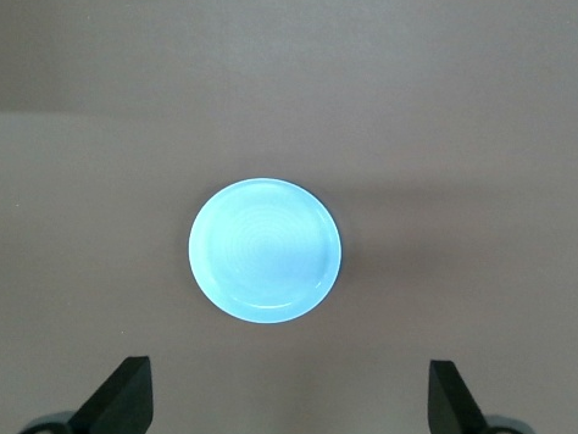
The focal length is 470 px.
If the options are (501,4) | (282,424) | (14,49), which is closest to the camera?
(501,4)

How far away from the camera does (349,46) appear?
0.537m

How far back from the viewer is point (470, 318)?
0.604m

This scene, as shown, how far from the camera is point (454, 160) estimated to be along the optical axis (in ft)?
1.830

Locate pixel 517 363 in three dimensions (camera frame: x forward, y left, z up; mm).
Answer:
(614, -306, -197)

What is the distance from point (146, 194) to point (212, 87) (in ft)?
0.513

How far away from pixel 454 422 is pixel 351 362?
53.5 centimetres

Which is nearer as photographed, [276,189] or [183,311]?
[276,189]

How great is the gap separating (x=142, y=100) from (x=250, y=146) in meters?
0.139

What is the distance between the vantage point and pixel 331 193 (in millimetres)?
580

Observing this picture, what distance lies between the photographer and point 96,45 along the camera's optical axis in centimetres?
56.0

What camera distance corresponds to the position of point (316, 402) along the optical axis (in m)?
0.650

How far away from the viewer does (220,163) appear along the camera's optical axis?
0.583 meters

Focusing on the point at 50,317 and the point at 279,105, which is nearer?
the point at 279,105

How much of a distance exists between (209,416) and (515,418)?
421 mm

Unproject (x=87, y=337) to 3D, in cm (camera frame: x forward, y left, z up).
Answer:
(65.1, 26.6, -15.9)

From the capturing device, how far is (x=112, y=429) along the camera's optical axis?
12.8 centimetres

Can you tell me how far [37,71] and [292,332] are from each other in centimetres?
44.6

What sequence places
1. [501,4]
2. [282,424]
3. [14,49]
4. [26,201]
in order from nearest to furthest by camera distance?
[501,4] < [14,49] < [26,201] < [282,424]

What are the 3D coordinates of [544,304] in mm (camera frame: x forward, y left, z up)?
(592, -333, -114)

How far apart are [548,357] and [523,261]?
14.3 cm

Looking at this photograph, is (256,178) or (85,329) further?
(85,329)

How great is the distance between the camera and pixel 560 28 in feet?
1.679
